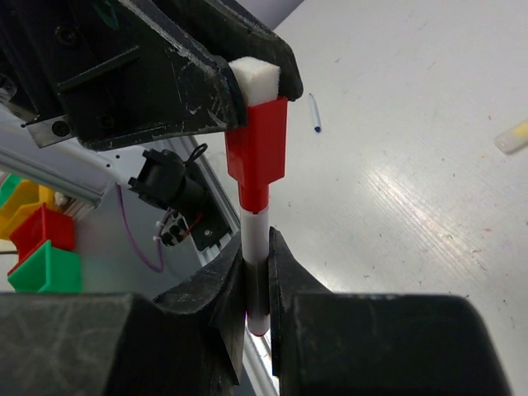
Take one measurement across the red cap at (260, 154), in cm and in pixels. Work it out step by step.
Physical size ~ 1.6 cm
Edge pixels: (227, 153), (285, 155)
Apparent size = sqrt((285 - 227)**2 + (155 - 153)**2) = 58 px
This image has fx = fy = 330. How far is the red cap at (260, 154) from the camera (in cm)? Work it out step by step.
Distance = focal length * physical size / apparent size = 330 * 1.6 / 58 = 9.1 cm
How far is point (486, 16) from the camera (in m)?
0.465
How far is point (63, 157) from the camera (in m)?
0.735
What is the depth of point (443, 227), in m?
0.385
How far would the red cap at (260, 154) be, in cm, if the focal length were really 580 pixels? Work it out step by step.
Distance = focal length * physical size / apparent size = 580 * 1.6 / 58 = 16.0 cm
